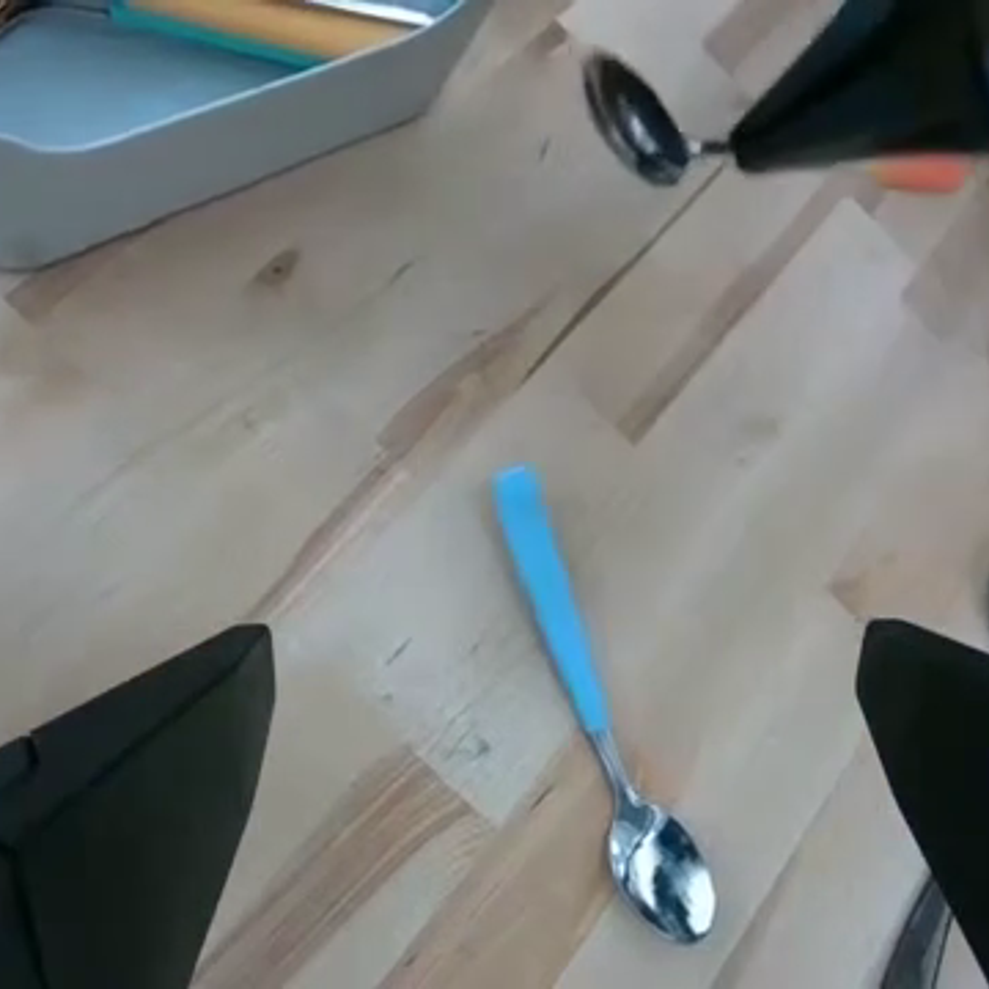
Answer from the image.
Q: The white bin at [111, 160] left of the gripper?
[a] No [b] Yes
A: [b]
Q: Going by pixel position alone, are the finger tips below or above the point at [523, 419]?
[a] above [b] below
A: [b]
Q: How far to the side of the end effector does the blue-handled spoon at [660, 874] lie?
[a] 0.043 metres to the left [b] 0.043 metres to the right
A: [b]
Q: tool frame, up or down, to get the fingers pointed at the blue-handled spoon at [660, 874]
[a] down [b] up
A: [a]
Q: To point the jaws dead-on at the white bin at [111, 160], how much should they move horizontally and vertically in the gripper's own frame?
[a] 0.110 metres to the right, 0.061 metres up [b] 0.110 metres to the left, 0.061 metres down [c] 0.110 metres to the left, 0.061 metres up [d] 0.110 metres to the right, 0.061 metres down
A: [c]
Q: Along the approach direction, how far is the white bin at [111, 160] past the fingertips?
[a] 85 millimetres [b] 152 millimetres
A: [b]
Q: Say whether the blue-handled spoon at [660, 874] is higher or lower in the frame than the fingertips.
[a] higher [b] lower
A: [b]
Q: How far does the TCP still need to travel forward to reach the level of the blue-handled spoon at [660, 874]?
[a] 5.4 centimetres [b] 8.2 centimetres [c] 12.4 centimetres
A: [c]
